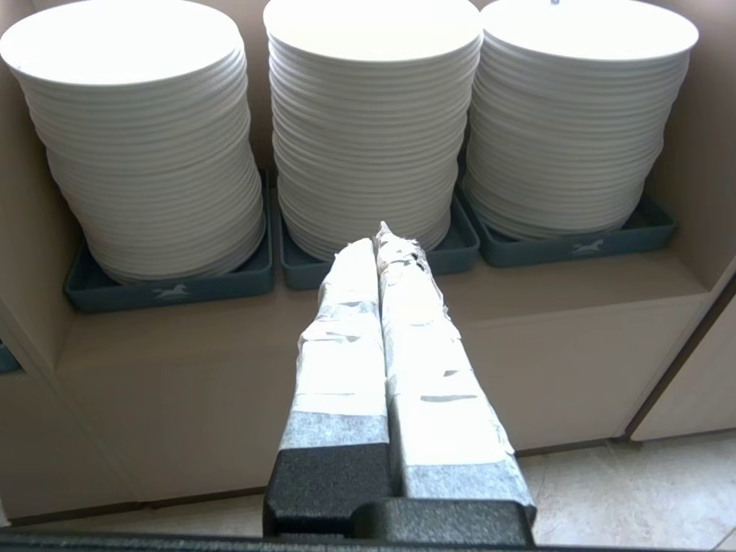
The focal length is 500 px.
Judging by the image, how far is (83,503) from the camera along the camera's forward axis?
739 mm

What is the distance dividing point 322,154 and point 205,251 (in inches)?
7.28

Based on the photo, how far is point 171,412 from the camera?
24.03 inches

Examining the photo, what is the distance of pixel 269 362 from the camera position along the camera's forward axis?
1.895 ft

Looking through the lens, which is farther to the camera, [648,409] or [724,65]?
[648,409]

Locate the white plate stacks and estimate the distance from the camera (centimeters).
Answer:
(372, 114), 49.2 centimeters

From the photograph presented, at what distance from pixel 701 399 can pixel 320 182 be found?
700 mm

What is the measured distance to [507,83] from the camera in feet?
1.834

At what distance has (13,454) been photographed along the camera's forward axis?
2.030ft

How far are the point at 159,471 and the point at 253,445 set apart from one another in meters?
0.150

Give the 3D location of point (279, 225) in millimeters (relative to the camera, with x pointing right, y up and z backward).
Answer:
(-117, 67, -647)

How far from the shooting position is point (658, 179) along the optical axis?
680mm

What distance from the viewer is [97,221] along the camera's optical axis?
1.741 feet

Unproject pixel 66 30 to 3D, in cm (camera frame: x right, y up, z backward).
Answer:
(-31.9, 26.0, -49.4)

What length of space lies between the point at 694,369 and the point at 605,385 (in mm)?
127

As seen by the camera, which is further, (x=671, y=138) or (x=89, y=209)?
(x=671, y=138)

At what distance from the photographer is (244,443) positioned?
0.689 m
